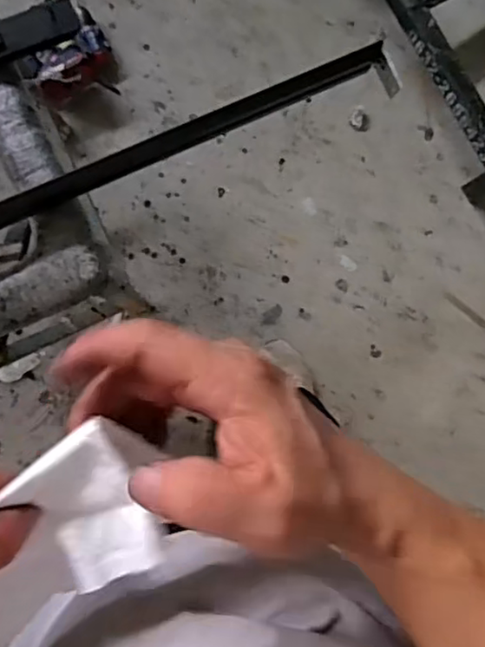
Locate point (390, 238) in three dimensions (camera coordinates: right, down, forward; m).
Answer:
(0.361, -0.210, 1.475)

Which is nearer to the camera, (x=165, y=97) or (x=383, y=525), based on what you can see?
(x=383, y=525)

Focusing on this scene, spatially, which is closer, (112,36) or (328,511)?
(328,511)

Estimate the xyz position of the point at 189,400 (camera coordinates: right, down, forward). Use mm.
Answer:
(-21, 31, 249)

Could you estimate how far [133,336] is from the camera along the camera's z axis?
25.7cm

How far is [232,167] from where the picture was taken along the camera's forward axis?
1.460 metres

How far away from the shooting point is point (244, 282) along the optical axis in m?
1.464

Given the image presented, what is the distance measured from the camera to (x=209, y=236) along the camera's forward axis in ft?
4.797

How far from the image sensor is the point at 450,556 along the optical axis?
0.948 ft

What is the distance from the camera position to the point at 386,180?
58.06 inches

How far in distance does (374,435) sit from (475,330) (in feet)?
1.168

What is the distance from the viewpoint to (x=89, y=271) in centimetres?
66.5

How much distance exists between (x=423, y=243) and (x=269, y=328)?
0.437 m

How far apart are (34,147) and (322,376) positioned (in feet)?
3.058

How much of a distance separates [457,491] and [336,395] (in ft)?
1.225

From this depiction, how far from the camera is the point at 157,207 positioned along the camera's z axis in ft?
4.755

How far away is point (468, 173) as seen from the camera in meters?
1.506

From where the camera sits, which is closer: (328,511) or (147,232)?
(328,511)

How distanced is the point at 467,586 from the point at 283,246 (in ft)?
4.008

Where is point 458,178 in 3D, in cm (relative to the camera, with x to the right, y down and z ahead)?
(54.0, -36.5, 150.5)

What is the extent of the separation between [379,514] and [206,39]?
57.35 inches
